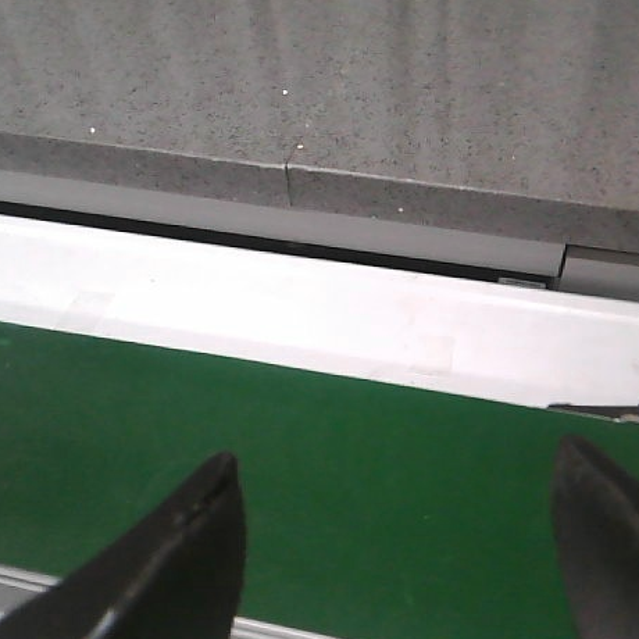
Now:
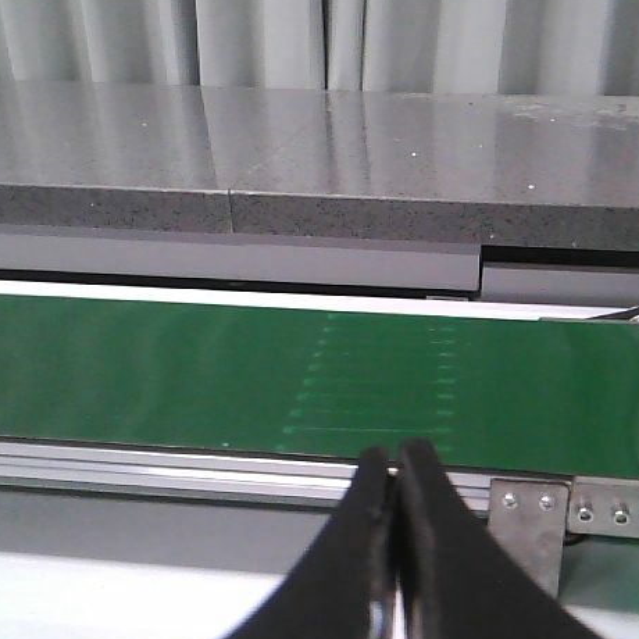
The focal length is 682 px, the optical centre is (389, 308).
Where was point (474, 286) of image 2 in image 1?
[554, 272]
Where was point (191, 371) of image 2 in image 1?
[246, 487]
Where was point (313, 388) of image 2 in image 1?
[371, 529]
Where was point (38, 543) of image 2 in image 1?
hidden
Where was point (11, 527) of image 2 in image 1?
hidden
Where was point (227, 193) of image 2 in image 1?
[283, 168]
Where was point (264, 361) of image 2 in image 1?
[322, 475]
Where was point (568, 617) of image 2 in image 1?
on the gripper
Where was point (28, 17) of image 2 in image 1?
out of view
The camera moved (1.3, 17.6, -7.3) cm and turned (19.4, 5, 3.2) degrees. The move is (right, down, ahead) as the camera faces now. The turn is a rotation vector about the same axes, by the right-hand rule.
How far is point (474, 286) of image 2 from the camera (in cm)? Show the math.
Match in image 1: (554, 272)
Lens distortion: small
Corrected for the turn = (554, 272) rotated by (-19.4, -5, -3.2) degrees = (501, 499)
Disparity in y = 499 − 286 = 213 px
Pixels from centre = 499 − 308 = 191 px
Depth = (focal length × move down − pixels from centre × move ahead) / disparity = (682 × 17.6 − 191 × (-7.3)) / 213 = (12003.2 − (-1394.3)) / 213 = 13397.5 / 213 = 62.9 cm
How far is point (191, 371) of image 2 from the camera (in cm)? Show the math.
Match in image 1: (246, 487)
Lens distortion: small
Corrected for the turn = (246, 487) rotated by (-19.4, -5, -3.2) degrees = (171, 791)
Disparity in y = 791 − 371 = 420 px
Pixels from centre = 791 − 308 = 483 px
Depth = (focal length × move down − pixels from centre × move ahead) / disparity = (682 × 17.6 − 483 × (-7.3)) / 420 = (12003.2 − (-3525.9)) / 420 = 15529.1 / 420 = 37.0 cm
